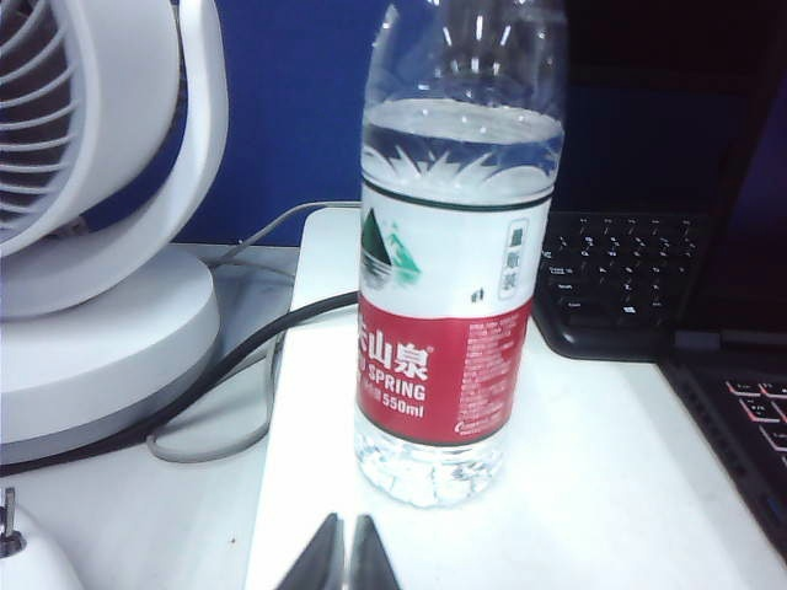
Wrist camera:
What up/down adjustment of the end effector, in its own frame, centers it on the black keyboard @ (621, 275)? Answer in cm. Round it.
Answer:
down by 9cm
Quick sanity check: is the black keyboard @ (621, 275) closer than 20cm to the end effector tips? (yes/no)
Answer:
no
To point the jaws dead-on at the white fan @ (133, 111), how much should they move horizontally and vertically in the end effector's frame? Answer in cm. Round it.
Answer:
left by 12cm and up by 3cm
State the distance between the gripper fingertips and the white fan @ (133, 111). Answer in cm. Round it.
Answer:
24cm
